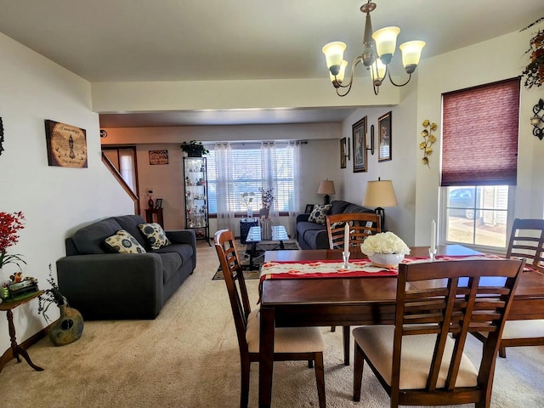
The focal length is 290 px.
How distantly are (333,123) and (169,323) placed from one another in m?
5.07

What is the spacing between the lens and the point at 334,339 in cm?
233

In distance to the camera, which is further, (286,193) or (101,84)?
(286,193)

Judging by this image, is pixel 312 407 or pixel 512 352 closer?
pixel 312 407

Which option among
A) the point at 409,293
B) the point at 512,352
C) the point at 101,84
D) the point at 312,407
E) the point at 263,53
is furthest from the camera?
the point at 101,84

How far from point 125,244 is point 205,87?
6.41 ft

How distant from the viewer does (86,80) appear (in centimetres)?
323

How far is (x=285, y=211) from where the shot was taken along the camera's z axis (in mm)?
6535

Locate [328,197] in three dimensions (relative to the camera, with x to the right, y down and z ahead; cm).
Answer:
(126, -14, 642)

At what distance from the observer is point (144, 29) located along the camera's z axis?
7.20 ft

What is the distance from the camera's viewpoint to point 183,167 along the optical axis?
6.20 meters

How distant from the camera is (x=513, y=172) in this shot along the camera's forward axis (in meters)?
2.50

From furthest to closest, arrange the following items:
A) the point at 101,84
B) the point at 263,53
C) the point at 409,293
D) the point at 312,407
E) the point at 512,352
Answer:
the point at 101,84 → the point at 263,53 → the point at 512,352 → the point at 312,407 → the point at 409,293

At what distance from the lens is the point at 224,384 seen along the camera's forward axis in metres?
1.84

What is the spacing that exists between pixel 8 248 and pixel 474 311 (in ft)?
9.87

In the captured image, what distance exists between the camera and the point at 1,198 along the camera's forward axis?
213cm

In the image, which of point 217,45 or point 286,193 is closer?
point 217,45

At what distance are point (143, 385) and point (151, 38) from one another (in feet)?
8.43

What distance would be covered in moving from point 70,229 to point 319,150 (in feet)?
16.3

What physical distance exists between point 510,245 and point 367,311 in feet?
4.94

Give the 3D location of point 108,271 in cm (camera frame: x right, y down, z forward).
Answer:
(-152, 63, 266)

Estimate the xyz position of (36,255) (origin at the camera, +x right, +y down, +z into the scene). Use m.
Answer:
(-2.01, 0.44, 2.44)

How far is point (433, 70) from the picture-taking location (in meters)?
2.93
